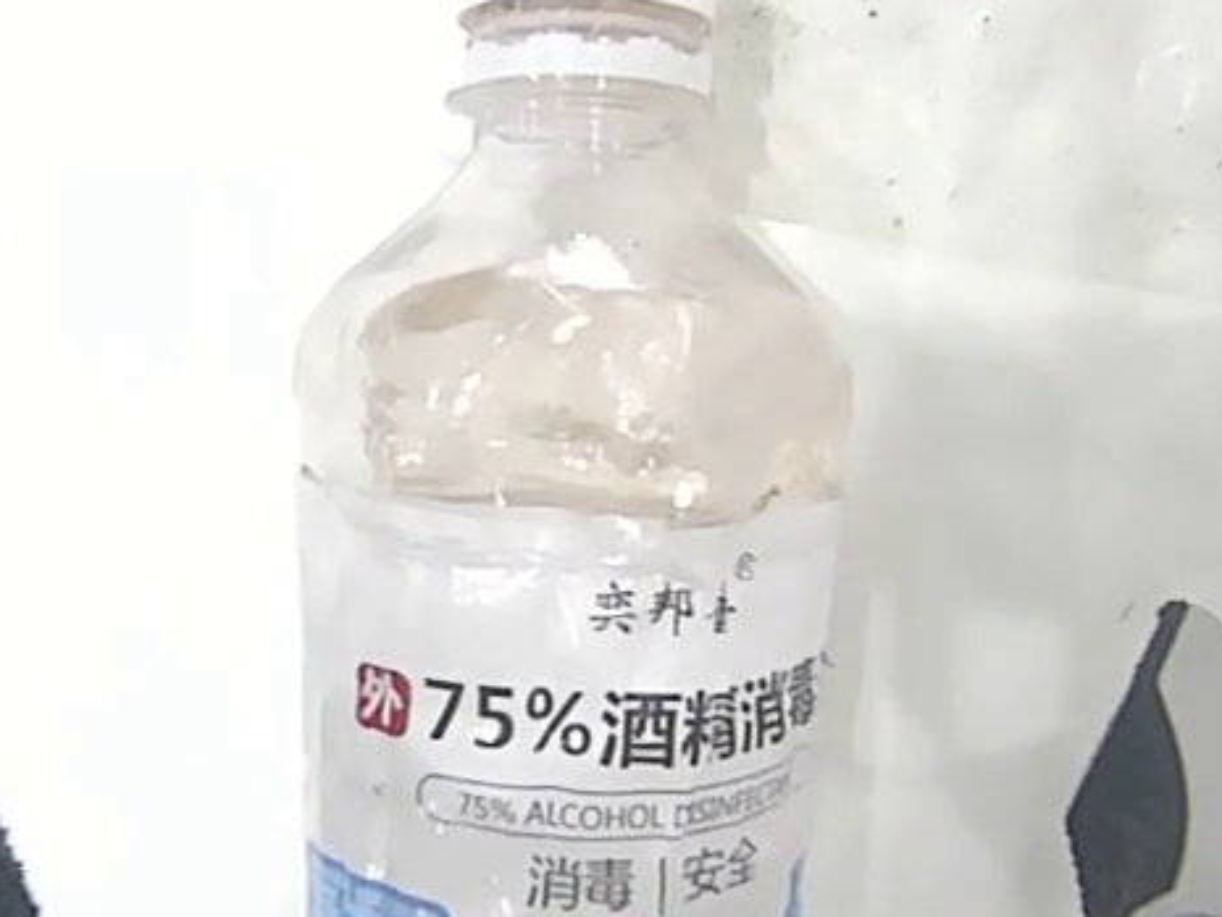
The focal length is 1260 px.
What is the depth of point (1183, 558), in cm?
16.8
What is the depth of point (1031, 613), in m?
0.174
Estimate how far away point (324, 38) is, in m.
0.180
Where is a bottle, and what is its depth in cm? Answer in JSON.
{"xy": [571, 413], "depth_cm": 12.7}
